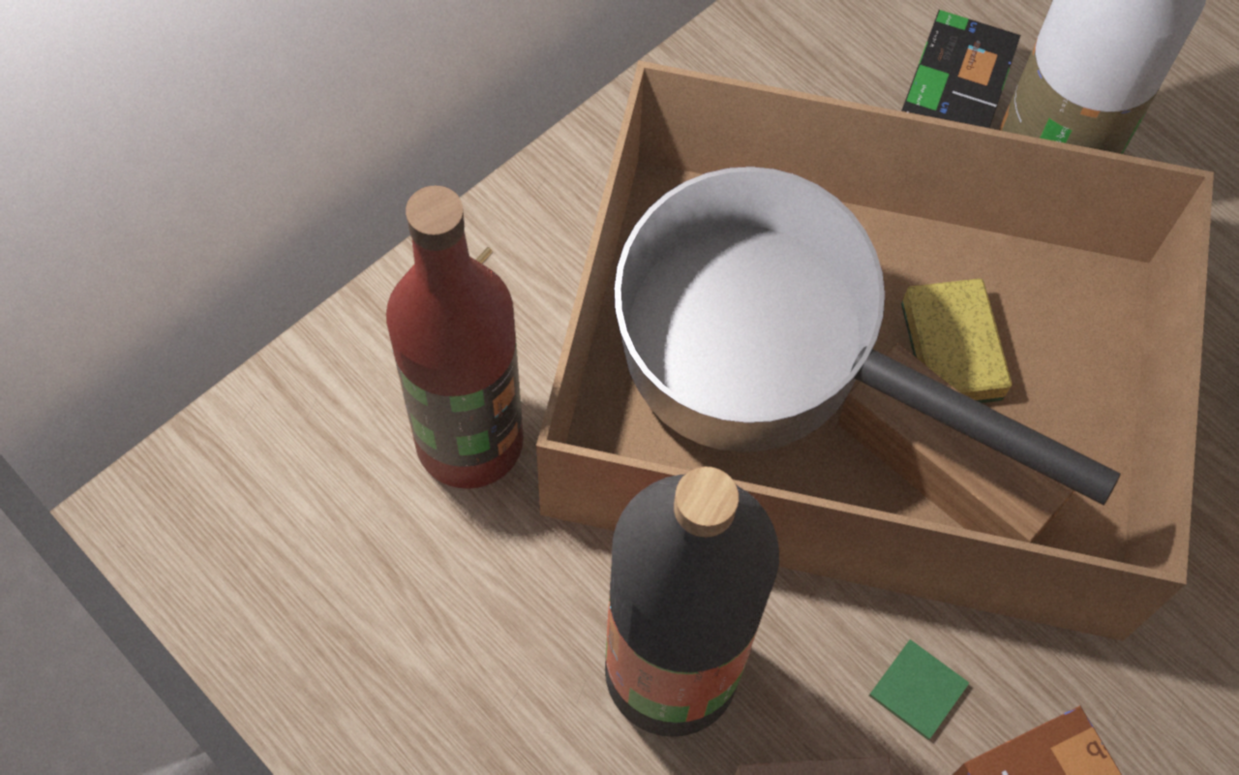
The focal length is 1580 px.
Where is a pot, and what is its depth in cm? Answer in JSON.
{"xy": [782, 325], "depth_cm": 108.8}
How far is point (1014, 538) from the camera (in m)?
1.037
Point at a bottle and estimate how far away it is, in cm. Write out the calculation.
Location: (455, 350)
Opposite edges: (391, 342), (515, 332)
Apparent span = sqrt((515 - 391)^2 + (342 - 332)^2) = 124 px
True span ≈ 7.3 cm
Depth = focal length * true span / apparent span = 1580 * 7.3 / 124 = 93.0 cm
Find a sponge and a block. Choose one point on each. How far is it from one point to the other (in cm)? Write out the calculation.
Sponge: pixel (957, 337), depth ≈ 111.6 cm
Block: pixel (952, 463), depth ≈ 104.6 cm
Offset in the image plane ≈ 8.8 cm
Depth offset = 111.6 - 104.6 = 7.0 cm
Straight-line distance = sqrt(offset in the image plane^2 + depth offset^2) = sqrt(8.8^2 + 7.0^2) = 11.2 cm
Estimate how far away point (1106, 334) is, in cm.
114.9
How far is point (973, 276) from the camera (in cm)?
116.7
